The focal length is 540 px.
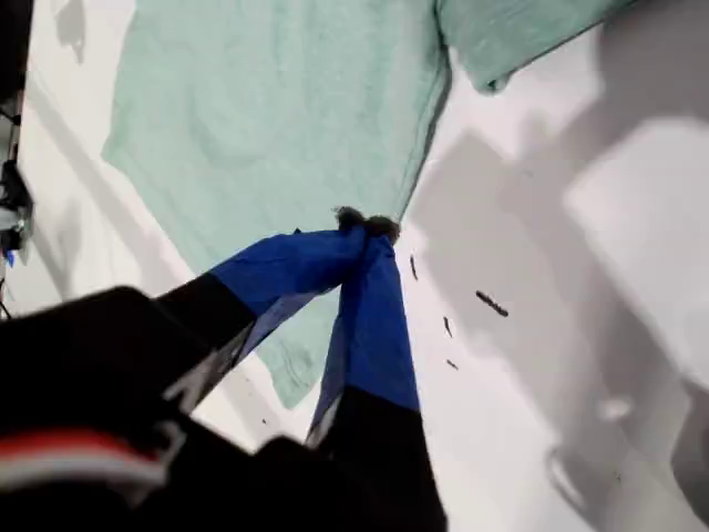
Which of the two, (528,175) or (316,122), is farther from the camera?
(316,122)

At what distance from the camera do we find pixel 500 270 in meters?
0.212

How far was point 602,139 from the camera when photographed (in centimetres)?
17.9

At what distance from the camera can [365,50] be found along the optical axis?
237 millimetres

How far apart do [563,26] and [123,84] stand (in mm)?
331

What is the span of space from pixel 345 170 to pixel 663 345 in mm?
151

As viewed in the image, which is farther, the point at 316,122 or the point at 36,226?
the point at 36,226

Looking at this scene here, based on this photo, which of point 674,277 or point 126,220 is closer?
point 674,277

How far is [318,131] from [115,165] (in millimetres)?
241

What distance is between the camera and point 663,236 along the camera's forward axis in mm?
172

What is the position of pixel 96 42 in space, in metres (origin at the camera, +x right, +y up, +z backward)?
(-0.195, 0.172, -0.421)

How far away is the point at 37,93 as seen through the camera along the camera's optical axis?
523mm

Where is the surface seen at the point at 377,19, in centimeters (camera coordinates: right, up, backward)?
(1.1, 10.4, -22.9)

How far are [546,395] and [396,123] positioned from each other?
126 millimetres

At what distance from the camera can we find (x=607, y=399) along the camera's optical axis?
19.3 centimetres

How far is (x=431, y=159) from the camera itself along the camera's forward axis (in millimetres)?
225

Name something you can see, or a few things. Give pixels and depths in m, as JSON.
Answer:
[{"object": "t-shirt", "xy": [278, 122], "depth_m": 0.289}]

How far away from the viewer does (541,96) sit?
190 millimetres
